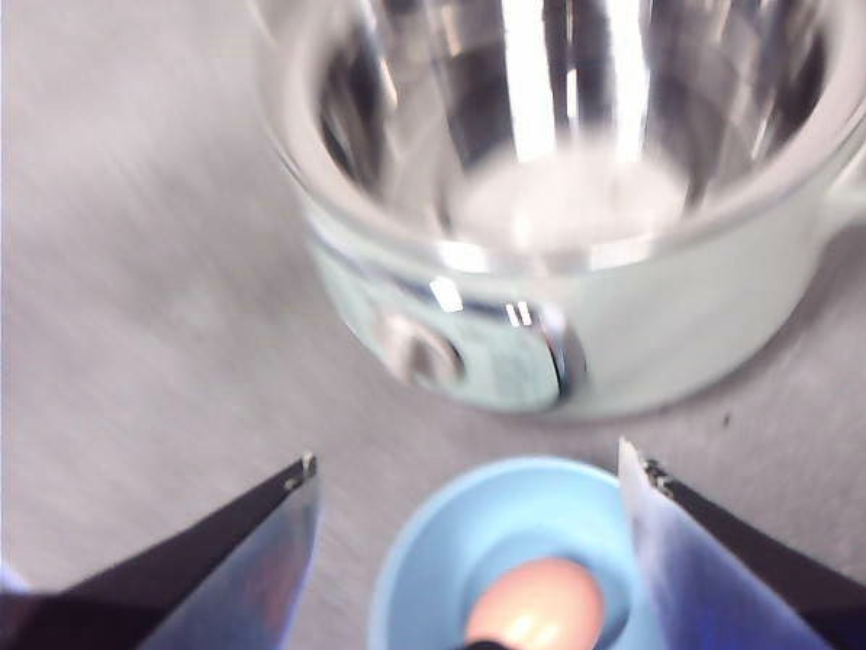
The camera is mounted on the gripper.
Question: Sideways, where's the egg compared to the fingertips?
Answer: Right by 2.6 cm.

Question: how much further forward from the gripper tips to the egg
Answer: 8.0 cm.

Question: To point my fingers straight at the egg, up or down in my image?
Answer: Down.

